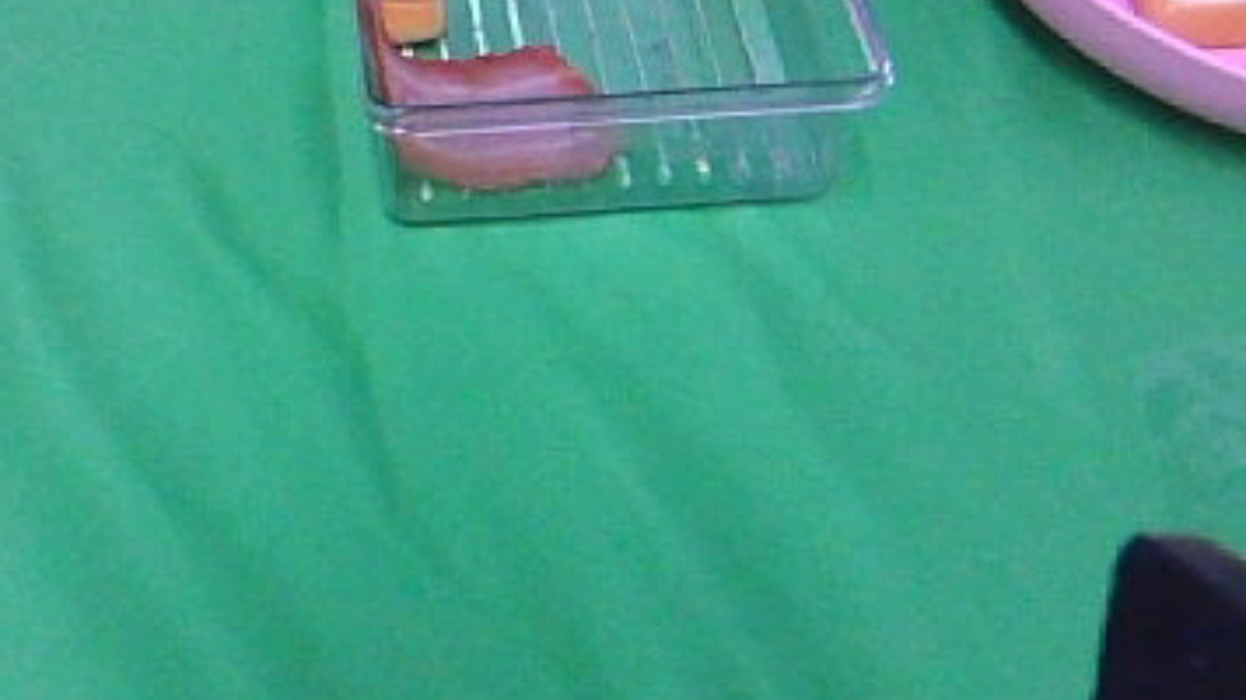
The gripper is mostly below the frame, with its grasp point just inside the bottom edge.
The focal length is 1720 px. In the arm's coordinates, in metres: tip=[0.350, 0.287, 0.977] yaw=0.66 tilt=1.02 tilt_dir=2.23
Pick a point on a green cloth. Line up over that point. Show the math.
Green cloth: at (330, 666)
Spot straight below the gripper: below the picture
Offset right in the picture ≈ -0.009 m
Offset up in the picture ≈ 0.106 m
Picture right, in the arm's axes = (cos(yaw), sin(yaw)) = (cos(0.66), sin(0.66)) = (0.790, 0.613)
Picture up, in the arm's axes = (-sin(yaw), cos(yaw)) = (-0.613, 0.790)
Move = offset right × picture right + offset up × picture up = -0.009 × (0.790, 0.613) + 0.106 × (-0.613, 0.790) = (-0.072, 0.078) m
Target = tip + move = (0.350, 0.287) + (-0.072, 0.078) = (0.278, 0.365) m
Length of the move = √((-0.072)² + 0.078²) = 0.106 m
Lined up before moving (within 0.02 m)? 0.106 ≥ 0.02, so no
